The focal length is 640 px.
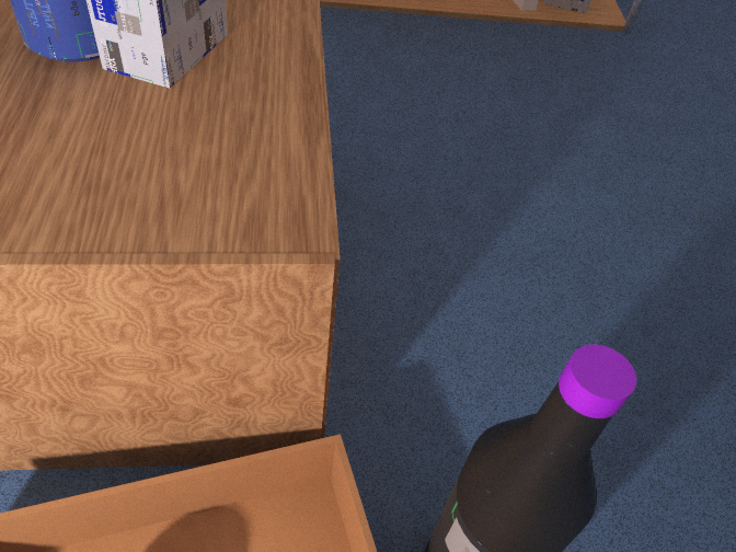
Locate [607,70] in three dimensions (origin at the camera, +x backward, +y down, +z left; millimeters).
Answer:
(-1083, -342, -397)

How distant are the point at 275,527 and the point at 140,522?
11.0cm

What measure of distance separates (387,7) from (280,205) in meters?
0.871

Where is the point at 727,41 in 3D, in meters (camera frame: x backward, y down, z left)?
(-1.189, -0.425, -0.650)

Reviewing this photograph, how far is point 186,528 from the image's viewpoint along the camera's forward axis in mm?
521

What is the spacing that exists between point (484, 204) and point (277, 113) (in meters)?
0.419

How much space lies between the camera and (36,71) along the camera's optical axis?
48.3 centimetres

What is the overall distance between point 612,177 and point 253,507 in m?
0.648

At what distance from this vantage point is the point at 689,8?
1.269 metres

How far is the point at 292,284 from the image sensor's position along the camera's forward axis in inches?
15.26

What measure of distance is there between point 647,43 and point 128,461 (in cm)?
109.7

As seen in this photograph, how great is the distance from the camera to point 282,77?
507 mm

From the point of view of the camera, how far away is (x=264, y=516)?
53.4 cm

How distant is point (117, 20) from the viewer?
45.4 centimetres

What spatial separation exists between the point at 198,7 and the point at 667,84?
0.857m

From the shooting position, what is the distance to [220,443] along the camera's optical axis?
533 millimetres

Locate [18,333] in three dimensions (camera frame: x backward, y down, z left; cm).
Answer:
(-40.0, 3.7, 22.6)

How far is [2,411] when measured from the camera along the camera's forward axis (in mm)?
468
